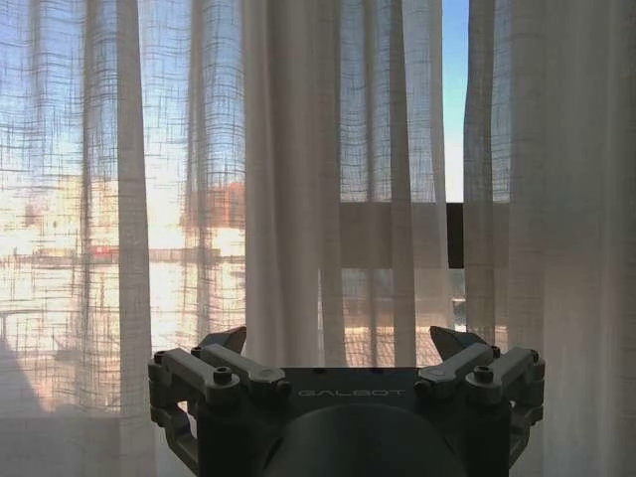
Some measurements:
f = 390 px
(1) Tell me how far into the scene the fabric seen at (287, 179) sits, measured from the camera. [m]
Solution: Approximately 5.090 m
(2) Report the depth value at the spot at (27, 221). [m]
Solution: Approximately 5.143 m
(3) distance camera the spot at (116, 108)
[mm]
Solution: Approximately 5152 mm
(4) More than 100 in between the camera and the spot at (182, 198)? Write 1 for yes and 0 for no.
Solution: 1
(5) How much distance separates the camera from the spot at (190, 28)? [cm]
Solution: Approximately 521.3 cm
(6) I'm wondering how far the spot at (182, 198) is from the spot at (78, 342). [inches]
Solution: Approximately 91.9 in
